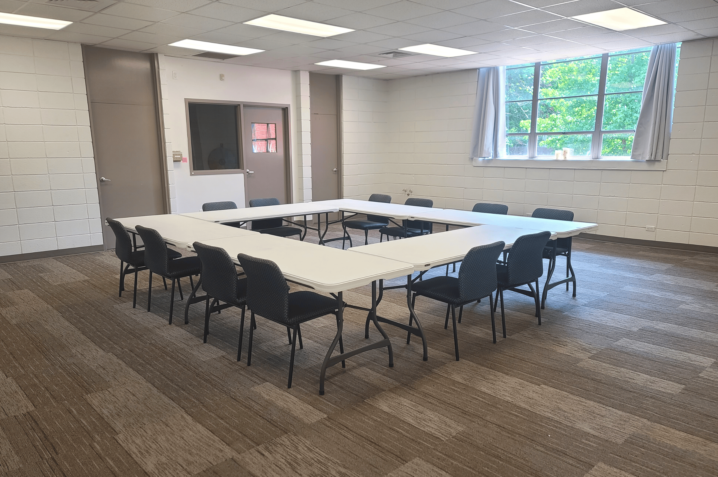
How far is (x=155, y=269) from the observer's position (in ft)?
14.0

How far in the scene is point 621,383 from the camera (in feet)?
10.4

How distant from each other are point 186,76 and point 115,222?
389 cm

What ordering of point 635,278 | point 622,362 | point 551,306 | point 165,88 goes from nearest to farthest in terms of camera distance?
point 622,362 < point 551,306 < point 635,278 < point 165,88

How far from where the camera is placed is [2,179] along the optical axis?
632 centimetres

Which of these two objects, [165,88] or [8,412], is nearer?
[8,412]

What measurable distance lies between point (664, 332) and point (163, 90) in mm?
7047

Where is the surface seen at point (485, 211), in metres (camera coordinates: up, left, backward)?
(0.33, -1.54, -6.10)

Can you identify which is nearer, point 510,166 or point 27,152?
point 27,152

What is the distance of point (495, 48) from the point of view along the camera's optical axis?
23.1ft

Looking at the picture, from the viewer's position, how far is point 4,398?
2.97 meters

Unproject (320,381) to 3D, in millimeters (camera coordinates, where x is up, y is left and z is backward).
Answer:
(-862, 231, -3006)

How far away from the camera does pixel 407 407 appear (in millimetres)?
2859

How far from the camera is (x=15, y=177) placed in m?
6.41

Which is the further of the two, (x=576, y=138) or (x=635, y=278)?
(x=576, y=138)

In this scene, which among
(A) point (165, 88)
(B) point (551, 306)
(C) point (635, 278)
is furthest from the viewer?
(A) point (165, 88)

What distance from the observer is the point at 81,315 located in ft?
14.7

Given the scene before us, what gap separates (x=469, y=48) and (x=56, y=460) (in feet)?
21.9

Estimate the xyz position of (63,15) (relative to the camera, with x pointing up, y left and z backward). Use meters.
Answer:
(2.30, 3.05, -5.15)

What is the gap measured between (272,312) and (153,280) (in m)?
3.16

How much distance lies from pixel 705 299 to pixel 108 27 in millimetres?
7001

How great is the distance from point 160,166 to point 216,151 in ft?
3.13

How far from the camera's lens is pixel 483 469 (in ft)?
7.59
